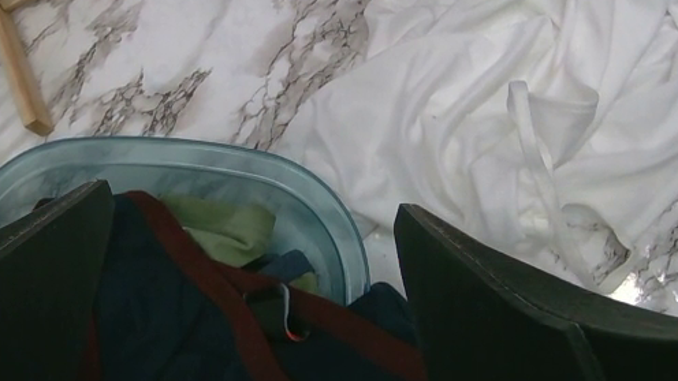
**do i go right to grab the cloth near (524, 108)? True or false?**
true

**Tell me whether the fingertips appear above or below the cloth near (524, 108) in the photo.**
below

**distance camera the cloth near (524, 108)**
29.4 cm

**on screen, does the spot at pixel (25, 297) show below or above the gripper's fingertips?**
below

